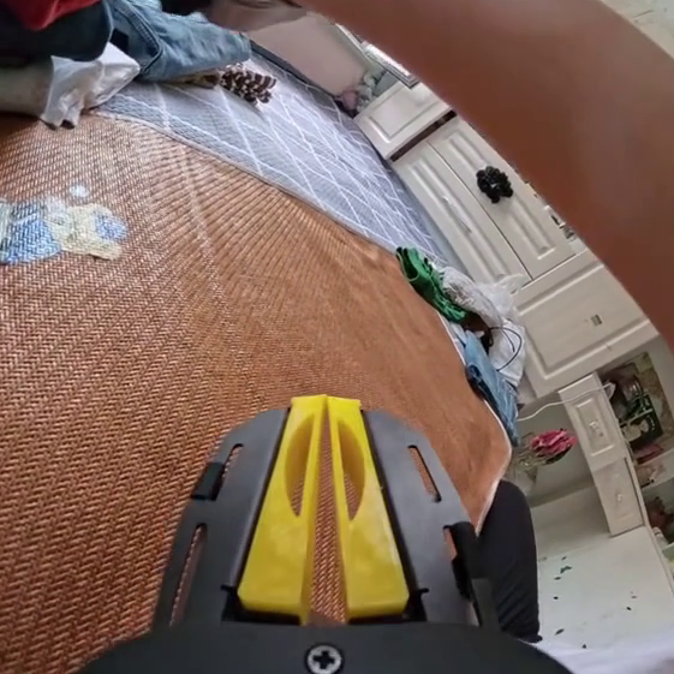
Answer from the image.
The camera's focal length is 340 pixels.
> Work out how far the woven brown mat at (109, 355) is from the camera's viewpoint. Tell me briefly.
Somewhere near 23.7 centimeters.
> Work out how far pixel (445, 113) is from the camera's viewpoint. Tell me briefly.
Somewhere near 215.3 centimeters.
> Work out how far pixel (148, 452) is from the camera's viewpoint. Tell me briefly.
Somewhere near 21.7 centimeters.
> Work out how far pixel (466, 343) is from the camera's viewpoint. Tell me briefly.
Somewhere near 137.1 centimeters.
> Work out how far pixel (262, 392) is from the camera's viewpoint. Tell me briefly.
Somewhere near 35.1 centimeters.
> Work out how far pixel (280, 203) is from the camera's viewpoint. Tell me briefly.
Somewhere near 70.2 centimeters.
